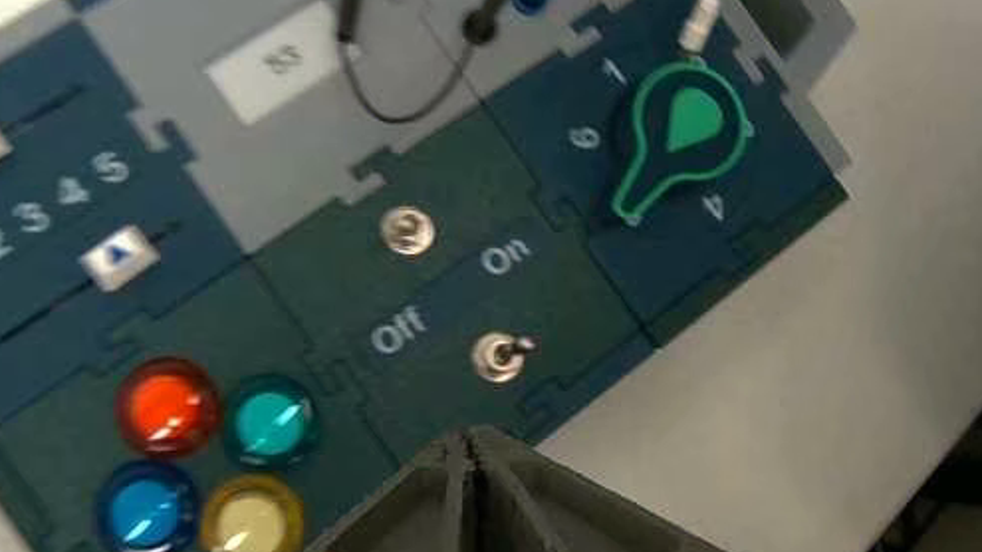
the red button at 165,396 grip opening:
0.031 m.
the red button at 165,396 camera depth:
0.268 m.
